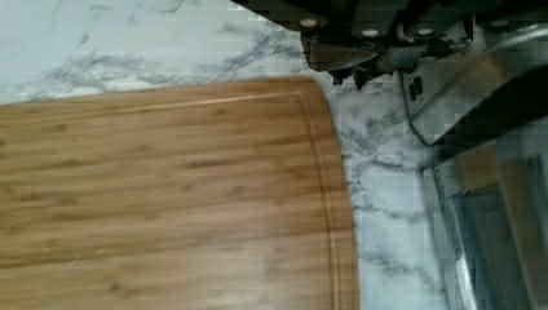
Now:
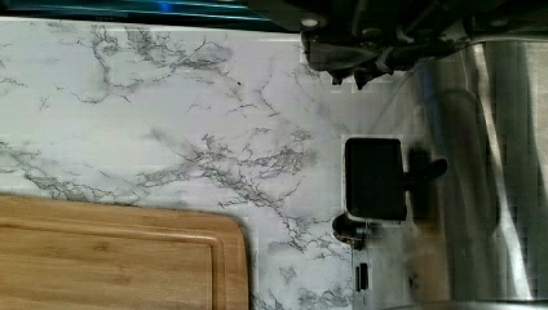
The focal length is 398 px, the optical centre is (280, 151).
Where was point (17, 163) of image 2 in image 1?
[128, 69]
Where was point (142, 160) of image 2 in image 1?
[224, 50]
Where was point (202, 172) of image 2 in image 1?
[272, 50]
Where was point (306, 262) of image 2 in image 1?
[367, 100]
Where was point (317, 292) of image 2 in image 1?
[378, 118]
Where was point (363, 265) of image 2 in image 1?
[417, 79]
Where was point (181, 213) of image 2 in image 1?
[269, 79]
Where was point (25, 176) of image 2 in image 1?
[138, 77]
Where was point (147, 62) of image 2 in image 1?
out of view
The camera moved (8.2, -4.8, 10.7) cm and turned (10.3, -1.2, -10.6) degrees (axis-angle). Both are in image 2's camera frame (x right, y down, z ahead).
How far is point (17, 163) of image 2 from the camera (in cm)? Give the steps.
In image 1: (128, 69)
Lens distortion: small
With the camera's turn undone = (128, 69) rotated by (-10.3, 1.2, 10.6) degrees = (152, 117)
Disparity in x = 152 - 17 = 135 px
Pixels from centre = 152 - 280 = -128 px
Depth = (focal length * move right - pixels from centre * move ahead) / disparity = (398 * 8.2 - (-128) * 10.7) / 135 = (3263.6 - (-1369.6)) / 135 = 4633.2 / 135 = 34.3 cm
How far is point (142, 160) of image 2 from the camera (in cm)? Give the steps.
In image 1: (224, 50)
Lens distortion: small
With the camera's turn undone = (224, 50) rotated by (-10.3, 1.2, 10.6) degrees = (246, 116)
Disparity in x = 246 - 142 = 104 px
Pixels from centre = 246 - 280 = -34 px
Depth = (focal length * move right - pixels from centre * move ahead) / disparity = (398 * 8.2 - (-34) * 10.7) / 104 = (3263.6 - (-363.8)) / 104 = 3627.4 / 104 = 34.9 cm
